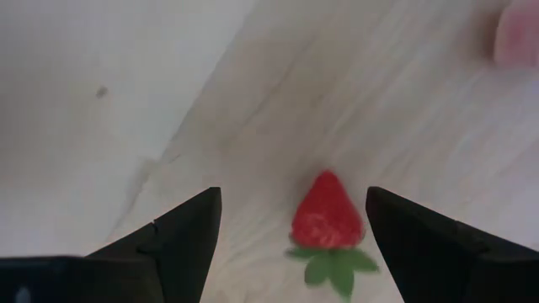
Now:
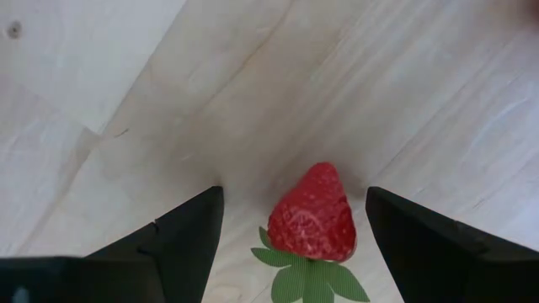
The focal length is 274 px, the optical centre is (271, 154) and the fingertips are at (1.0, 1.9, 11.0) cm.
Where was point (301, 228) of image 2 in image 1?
[315, 227]
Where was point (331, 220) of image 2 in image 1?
[336, 217]
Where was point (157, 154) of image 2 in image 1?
[200, 174]
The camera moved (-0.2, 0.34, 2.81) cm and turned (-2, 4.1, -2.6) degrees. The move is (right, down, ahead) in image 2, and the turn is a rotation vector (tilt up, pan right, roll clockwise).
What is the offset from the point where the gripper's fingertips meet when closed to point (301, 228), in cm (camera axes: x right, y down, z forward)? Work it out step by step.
In image 1: (315, 227)
Lens distortion: small
With the camera's turn undone = (315, 227) rotated by (2, -4.1, 2.6) degrees = (292, 218)
Disparity in y = 218 - 228 = -10 px
Pixels from centre = 218 - 154 = 64 px
Depth = (focal length × move down - pixels from centre × move ahead) / disparity = (274 × 0.34 - 64 × 2.81) / (-10) = (93.16 - 179.84) / (-10) = -86.68 / (-10) = 8.7 cm
Right of the camera = (x - centre x) × depth / focal length = (301 - 271) × 8.7 / 274 = 1.0 cm
Down from the camera = (y - centre y) × depth / focal length = (228 - 154) × 8.7 / 274 = 2.3 cm
Offset = (right, down, depth) - fingertips = (1.0, 2.3, 8.7) - (1.0, 1.9, 11.0) = (0.0, 0.4, -2.3) cm
Would the fingertips close on that exact spot? yes
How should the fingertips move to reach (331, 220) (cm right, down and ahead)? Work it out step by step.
In image 1: (336, 217)
Lens distortion: small
With the camera's turn undone = (336, 217) rotated by (2, -4.1, 2.6) degrees = (313, 209)
Disparity in x = 313 - 331 = -18 px
Pixels from centre = 313 - 271 = 42 px
Depth = (focal length × move right - pixels from centre × move ahead) / disparity = (274 × (-0.2) - 42 × 2.81) / (-18) = (-54.8 - 118.02) / (-18) = -172.82 / (-18) = 9.6 cm
Right of the camera = (x - centre x) × depth / focal length = (331 - 271) × 9.6 / 274 = 2.1 cm
Down from the camera = (y - centre y) × depth / focal length = (220 - 154) × 9.6 / 274 = 2.3 cm
Offset = (right, down, depth) - fingertips = (2.1, 2.3, 9.6) - (1.0, 1.9, 11.0) = (1.1, 0.4, -1.4) cm
Would the fingertips close on that exact spot? yes
